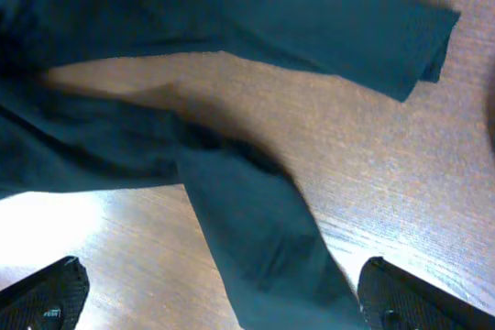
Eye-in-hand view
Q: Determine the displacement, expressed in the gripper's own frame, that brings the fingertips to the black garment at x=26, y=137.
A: 8.9 inches to the left, 1.7 inches down and 9.8 inches forward.
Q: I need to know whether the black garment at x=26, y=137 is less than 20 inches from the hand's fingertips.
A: Yes.
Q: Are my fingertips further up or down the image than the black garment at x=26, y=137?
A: Down.
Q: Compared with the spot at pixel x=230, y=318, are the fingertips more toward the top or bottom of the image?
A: Top.
